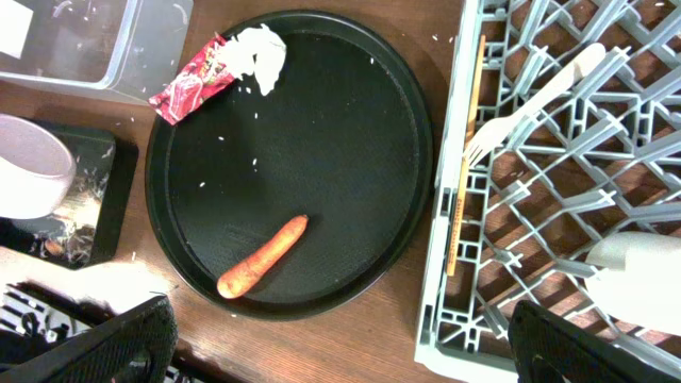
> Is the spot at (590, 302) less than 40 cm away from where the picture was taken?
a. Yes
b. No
a. Yes
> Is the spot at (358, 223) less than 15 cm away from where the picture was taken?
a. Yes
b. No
b. No
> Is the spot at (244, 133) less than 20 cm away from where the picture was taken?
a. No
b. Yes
a. No
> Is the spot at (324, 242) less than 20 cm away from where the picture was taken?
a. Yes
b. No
b. No
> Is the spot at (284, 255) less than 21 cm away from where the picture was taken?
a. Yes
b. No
b. No
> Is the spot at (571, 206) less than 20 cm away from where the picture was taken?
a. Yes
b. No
b. No
